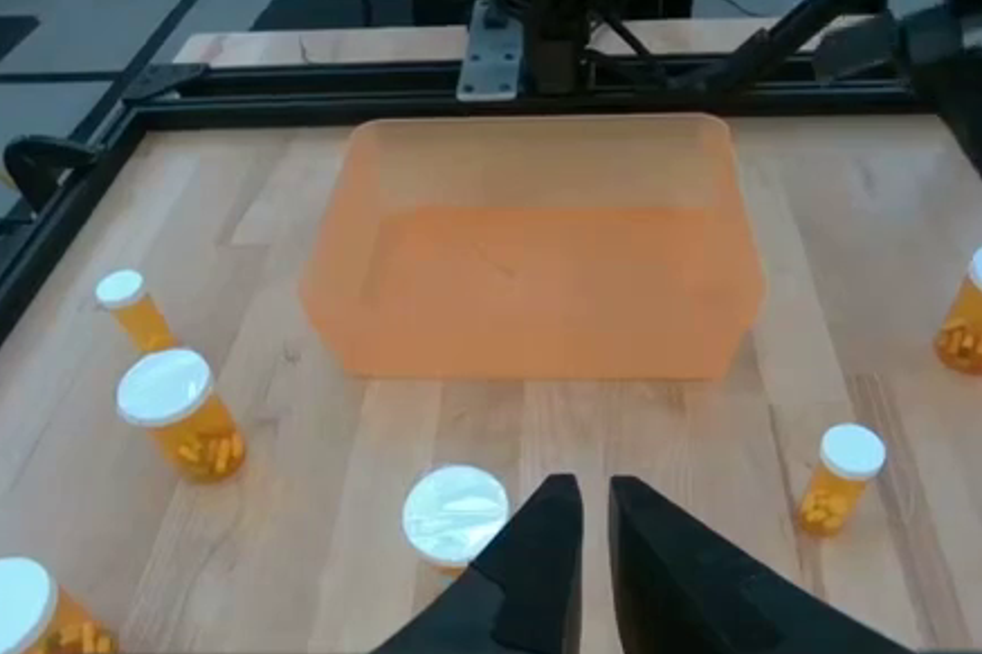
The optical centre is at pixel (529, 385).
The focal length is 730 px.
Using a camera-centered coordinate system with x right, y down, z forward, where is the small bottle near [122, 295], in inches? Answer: (-9.1, -2.0, 16.1)
